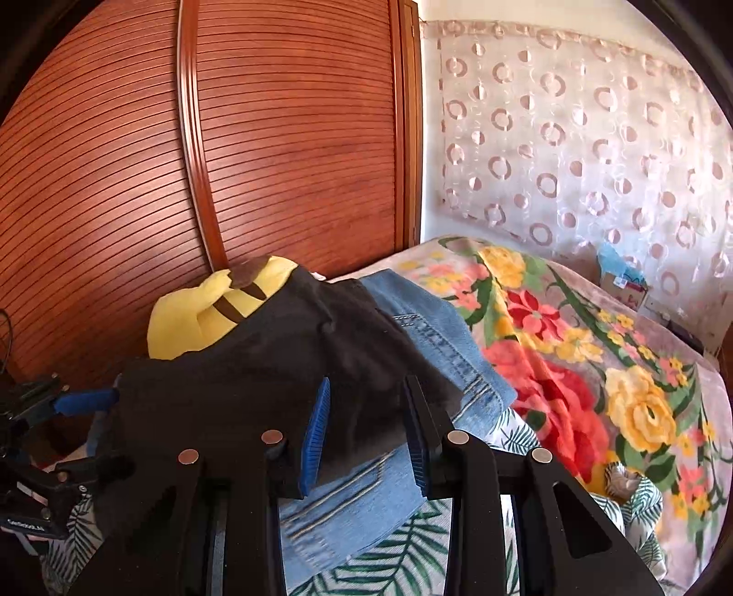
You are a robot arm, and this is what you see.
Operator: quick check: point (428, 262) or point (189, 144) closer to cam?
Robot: point (189, 144)
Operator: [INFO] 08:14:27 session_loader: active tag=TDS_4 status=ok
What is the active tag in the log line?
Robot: TDS_4
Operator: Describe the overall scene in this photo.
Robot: Black gripper fingers reach toward a pile of clothes on a bed, including a dark garment, blue denim and something yellow. A colorful flower-patterned cover is spread over the bed. Behind it are reddish-brown slatted doors and a pale curtain with a pattern of circles.
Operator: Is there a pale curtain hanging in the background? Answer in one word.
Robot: Yes
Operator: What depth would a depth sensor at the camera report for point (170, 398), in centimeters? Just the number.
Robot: 12.5
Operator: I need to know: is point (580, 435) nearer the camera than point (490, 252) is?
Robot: yes
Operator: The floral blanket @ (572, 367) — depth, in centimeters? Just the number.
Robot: 56.8
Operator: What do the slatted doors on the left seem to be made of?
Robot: They seem to be made of reddish-brown wood.
